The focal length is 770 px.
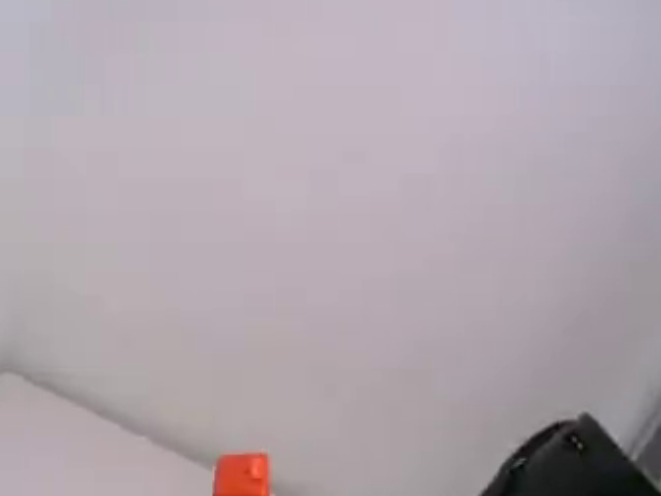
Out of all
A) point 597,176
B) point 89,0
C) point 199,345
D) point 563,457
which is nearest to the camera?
point 563,457

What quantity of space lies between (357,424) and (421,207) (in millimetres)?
292

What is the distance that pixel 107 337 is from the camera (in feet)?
3.29

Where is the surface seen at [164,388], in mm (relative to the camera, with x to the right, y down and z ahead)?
(-224, 189, 1009)

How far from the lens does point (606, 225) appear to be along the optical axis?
0.92 meters

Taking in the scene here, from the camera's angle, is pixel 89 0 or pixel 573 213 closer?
pixel 89 0

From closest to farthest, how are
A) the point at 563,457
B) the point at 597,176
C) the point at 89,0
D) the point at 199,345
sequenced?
the point at 563,457 < the point at 89,0 < the point at 597,176 < the point at 199,345

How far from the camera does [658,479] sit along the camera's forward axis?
920mm

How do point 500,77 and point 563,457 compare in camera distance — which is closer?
point 563,457

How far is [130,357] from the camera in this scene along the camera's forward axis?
1.00 metres

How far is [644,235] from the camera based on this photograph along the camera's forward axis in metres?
0.92

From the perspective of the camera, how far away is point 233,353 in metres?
0.99

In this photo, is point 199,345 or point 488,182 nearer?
point 488,182

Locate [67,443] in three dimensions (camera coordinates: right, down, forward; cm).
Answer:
(-32.7, 24.4, 91.7)

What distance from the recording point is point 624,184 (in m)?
0.91

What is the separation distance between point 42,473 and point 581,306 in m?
0.67

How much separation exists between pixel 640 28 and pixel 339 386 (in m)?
0.54

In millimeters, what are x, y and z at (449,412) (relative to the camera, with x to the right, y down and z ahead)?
(150, 210, 982)

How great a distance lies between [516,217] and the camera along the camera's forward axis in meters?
0.93

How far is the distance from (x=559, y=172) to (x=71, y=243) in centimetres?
60.6

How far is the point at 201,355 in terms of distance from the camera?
99.6cm

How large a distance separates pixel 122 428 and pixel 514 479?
807mm

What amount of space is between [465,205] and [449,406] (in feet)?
0.84
